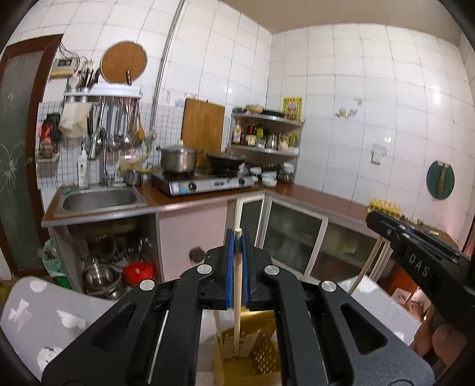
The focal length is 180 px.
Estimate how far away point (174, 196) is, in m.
1.035
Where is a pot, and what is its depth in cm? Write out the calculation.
Position in the image: (178, 158)
Edge pixels: (160, 157), (196, 157)
Size in the image = 196 - 160 = 36 px
Real size ≈ 23.4 cm
Depth = focal length * real size / size in the image = 180 * 23.4 / 36 = 117.0 cm
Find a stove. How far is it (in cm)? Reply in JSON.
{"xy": [174, 184], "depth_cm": 98.7}
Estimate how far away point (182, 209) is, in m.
1.032
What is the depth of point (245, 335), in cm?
19.6
